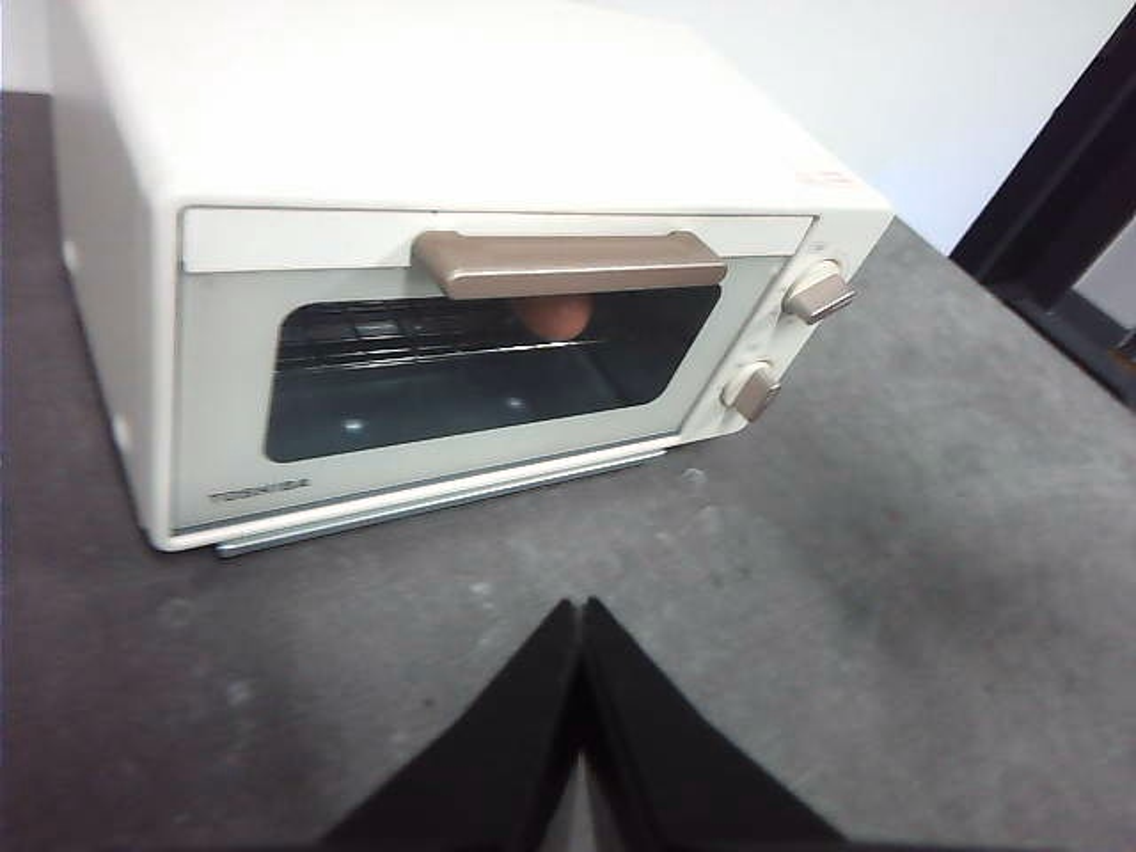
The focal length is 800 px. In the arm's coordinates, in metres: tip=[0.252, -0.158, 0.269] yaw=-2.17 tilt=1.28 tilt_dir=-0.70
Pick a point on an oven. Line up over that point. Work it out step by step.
Oven: at (480, 267)
Spot straight below the gripper: below the image
Error right in the image ≈ -0.025 m
Error up in the image ≈ 0.174 m
Image right, in the arm's axes = (cos(yaw), sin(yaw)) = (cos(-2.17), sin(-2.17)) = (-0.564, -0.826)
Image up, in the arm's axes = (-sin(yaw), cos(yaw)) = (0.826, -0.564)
Move = error right × image right + error up × image up = -0.025 × (-0.564, -0.826) + 0.174 × (0.826, -0.564) = (0.158, -0.077) m
New position = tip + move = (0.252, -0.158) + (0.158, -0.077) = (0.410, -0.235) m
Distance to move = √(0.158² + (-0.077)²) = 0.176 m
Lined up before moving (within 0.02 m)? 0.176 ≥ 0.02, so no
